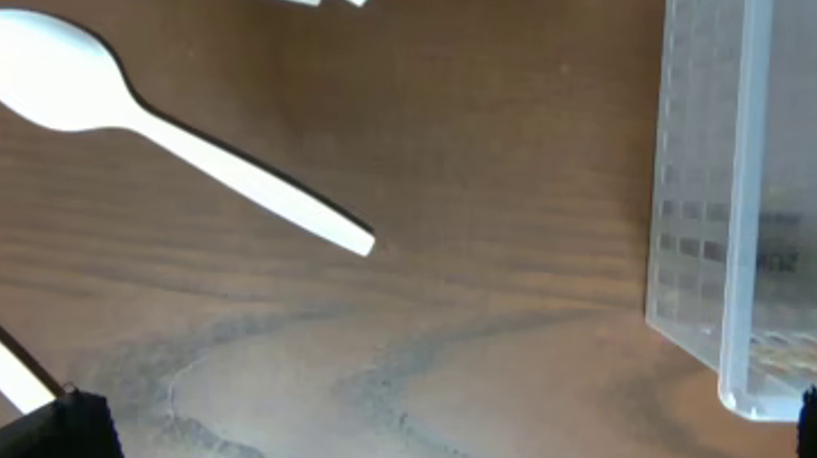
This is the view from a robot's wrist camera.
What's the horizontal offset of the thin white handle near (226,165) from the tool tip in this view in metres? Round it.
0.08 meters to the left
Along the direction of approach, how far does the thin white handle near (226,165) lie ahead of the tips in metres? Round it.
0.18 meters
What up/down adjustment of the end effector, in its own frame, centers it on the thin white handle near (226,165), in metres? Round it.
0.05 meters down
